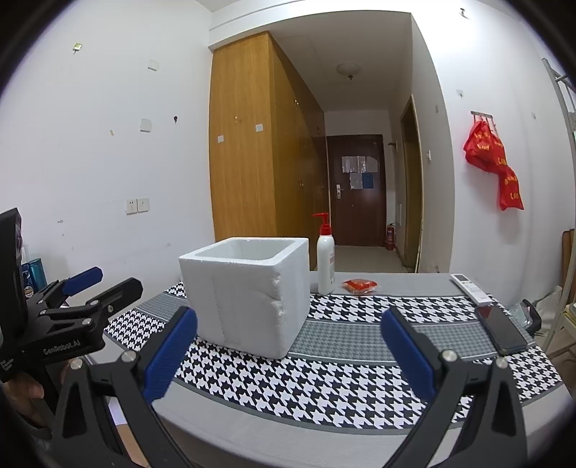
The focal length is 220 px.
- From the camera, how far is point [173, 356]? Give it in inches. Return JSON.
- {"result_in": 3}
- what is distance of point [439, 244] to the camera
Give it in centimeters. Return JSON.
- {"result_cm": 142}
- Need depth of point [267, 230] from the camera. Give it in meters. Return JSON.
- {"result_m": 1.69}
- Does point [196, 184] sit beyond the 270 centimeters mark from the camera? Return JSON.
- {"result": false}
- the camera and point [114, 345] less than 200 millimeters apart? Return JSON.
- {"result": false}
